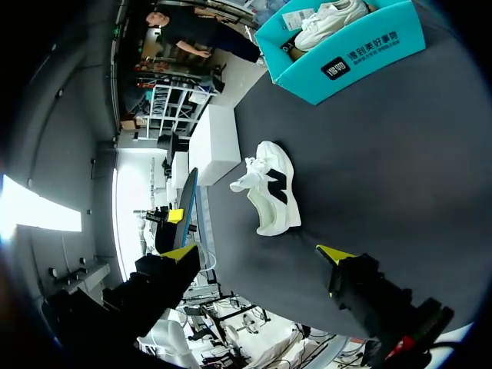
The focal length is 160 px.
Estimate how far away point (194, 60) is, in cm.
348.3
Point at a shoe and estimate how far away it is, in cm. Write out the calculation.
Pixel: (269, 176)
Edge pixels: (250, 158), (291, 226)
Apparent size = sqrt((291 - 250)**2 + (226 - 158)**2) = 79 px
Real size ~ 23.5 cm
Depth = focal length * real size / apparent size = 160 * 23.5 / 79 = 47.6 cm
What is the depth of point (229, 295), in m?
1.804
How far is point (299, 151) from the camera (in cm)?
44.3
